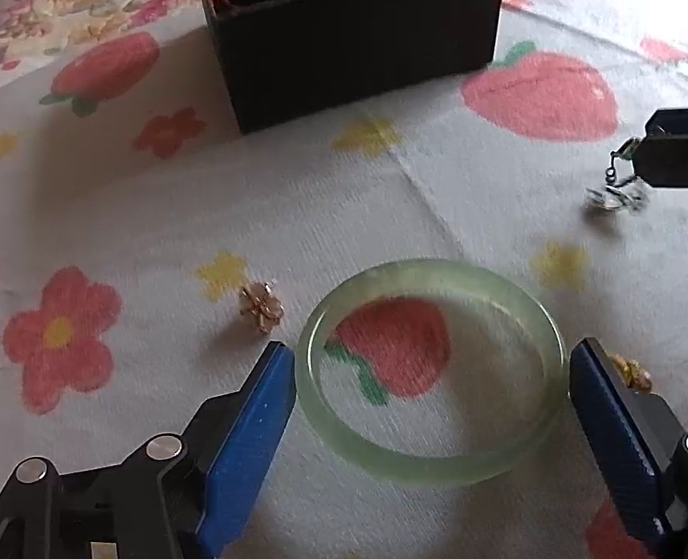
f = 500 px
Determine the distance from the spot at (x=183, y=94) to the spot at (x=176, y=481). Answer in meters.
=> approx 0.203 metres
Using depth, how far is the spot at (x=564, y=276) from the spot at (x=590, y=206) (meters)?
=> About 0.036 metres.
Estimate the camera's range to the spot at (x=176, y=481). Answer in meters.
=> About 0.077 metres from the camera.
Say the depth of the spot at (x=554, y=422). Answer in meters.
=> Its depth is about 0.120 metres.
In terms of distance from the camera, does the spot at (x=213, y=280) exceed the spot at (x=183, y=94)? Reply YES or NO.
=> NO
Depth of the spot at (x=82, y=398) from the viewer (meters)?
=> 0.142 metres, roughly.
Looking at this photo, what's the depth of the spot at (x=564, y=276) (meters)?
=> I'd estimate 0.150 metres.
